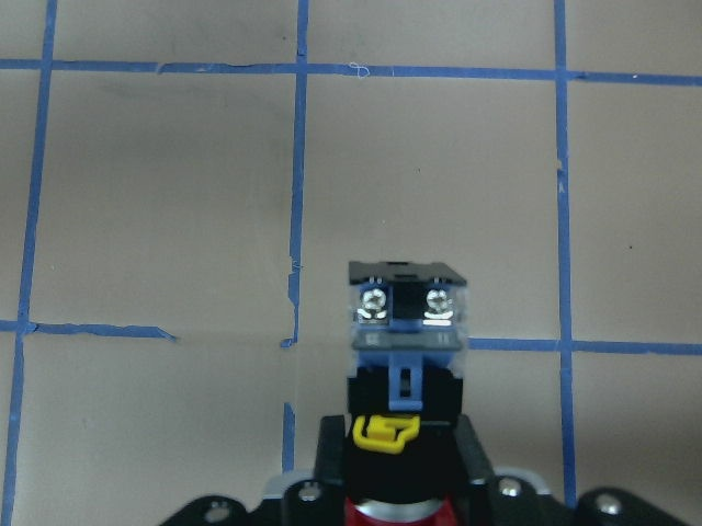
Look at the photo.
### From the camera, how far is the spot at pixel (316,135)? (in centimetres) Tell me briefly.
The depth of the spot at pixel (316,135) is 46.6 cm.

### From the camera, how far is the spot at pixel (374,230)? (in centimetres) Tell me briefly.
The depth of the spot at pixel (374,230) is 45.6 cm.

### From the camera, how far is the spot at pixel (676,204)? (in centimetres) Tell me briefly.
The depth of the spot at pixel (676,204) is 45.6 cm.

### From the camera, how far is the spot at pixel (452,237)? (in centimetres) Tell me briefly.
The depth of the spot at pixel (452,237) is 45.5 cm.

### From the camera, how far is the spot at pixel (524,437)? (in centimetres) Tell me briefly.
The depth of the spot at pixel (524,437) is 43.6 cm.

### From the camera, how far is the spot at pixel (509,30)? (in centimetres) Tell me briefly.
The depth of the spot at pixel (509,30) is 47.4 cm.

